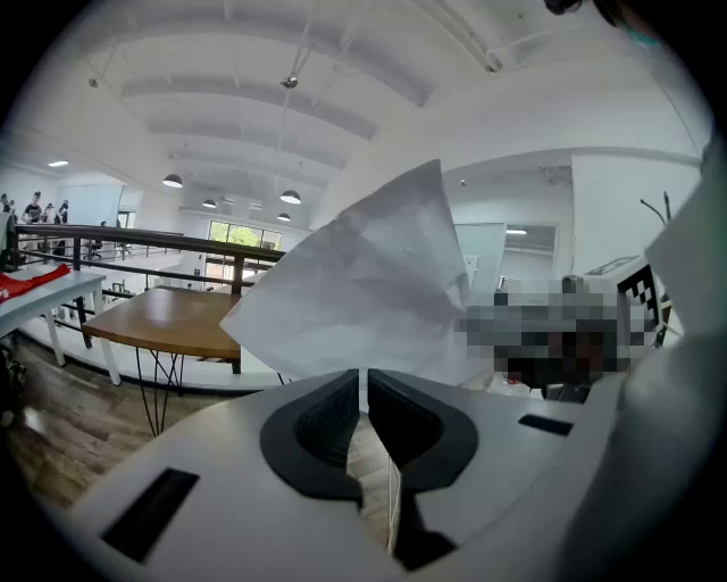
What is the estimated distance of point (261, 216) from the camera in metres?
5.339

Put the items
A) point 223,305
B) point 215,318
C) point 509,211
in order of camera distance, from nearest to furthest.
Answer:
point 215,318, point 223,305, point 509,211

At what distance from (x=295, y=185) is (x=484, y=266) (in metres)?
5.633

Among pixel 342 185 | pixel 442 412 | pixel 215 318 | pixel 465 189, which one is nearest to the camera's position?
pixel 442 412

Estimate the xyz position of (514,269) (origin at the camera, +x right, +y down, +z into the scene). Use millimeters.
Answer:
(3300, -403, 3028)

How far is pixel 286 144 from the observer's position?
10.270 feet

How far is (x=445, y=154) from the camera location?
174.9 cm

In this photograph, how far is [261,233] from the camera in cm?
549.3

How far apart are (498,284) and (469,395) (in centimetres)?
349.0

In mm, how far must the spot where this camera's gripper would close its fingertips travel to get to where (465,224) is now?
3828

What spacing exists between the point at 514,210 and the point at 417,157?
1864 mm

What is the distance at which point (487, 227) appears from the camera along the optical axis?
270.1cm

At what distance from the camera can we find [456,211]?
303.7 cm

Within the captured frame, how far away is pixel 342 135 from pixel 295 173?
6.416 feet

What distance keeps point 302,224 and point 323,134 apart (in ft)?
11.701

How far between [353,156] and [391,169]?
1.753m

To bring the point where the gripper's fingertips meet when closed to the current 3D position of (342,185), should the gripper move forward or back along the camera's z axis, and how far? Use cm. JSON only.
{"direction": "forward", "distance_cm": 384.2}

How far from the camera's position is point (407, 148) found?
223.6 centimetres

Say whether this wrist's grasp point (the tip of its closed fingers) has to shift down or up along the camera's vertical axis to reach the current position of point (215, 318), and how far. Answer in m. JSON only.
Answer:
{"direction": "down", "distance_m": 0.067}

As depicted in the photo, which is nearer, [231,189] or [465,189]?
[465,189]

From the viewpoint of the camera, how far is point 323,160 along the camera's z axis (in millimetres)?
3781

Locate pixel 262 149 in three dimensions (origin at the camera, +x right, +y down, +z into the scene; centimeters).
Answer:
(-243.5, -339.6, 315.1)

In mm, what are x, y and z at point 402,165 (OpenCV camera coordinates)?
(625, -1934, 2323)

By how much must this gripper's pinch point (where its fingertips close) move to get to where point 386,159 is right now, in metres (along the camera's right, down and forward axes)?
(0.417, -2.343, 2.508)

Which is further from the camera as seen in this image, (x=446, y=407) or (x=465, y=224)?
(x=465, y=224)

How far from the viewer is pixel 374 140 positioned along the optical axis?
9.557ft

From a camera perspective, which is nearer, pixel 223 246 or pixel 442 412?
pixel 442 412
